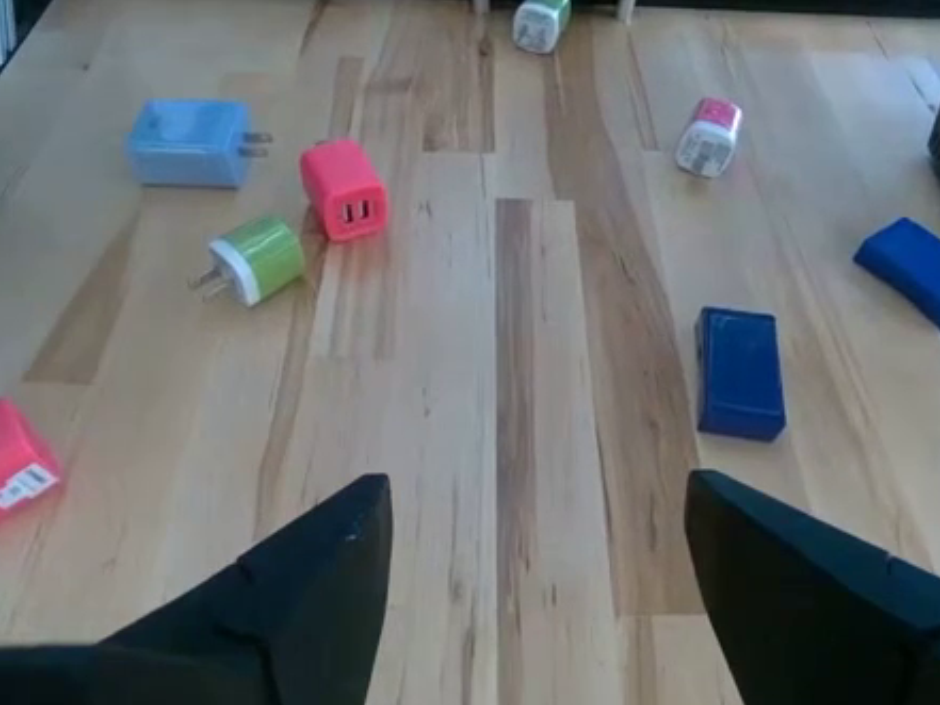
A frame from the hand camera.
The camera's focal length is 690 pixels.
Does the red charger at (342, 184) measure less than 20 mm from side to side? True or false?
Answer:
false
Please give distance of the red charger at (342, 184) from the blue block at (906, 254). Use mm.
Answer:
291 mm
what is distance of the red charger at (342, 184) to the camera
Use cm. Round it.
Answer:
34 cm
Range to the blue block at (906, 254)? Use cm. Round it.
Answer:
35 cm
